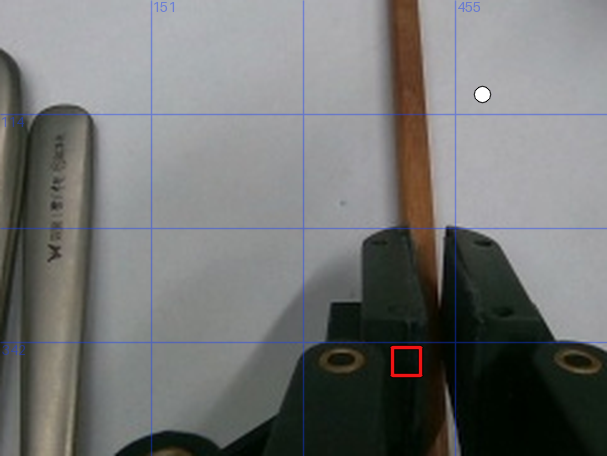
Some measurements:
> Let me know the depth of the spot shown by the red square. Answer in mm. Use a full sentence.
The camera is separated from the spot shown by the red square by 74 millimeters.
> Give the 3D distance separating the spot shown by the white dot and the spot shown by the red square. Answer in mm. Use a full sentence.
The distance separating the spot shown by the white dot and the spot shown by the red square is roughly 87 millimeters.
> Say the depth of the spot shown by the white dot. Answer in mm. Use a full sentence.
Looking through the camera, the spot shown by the white dot is about 135 millimeters away.
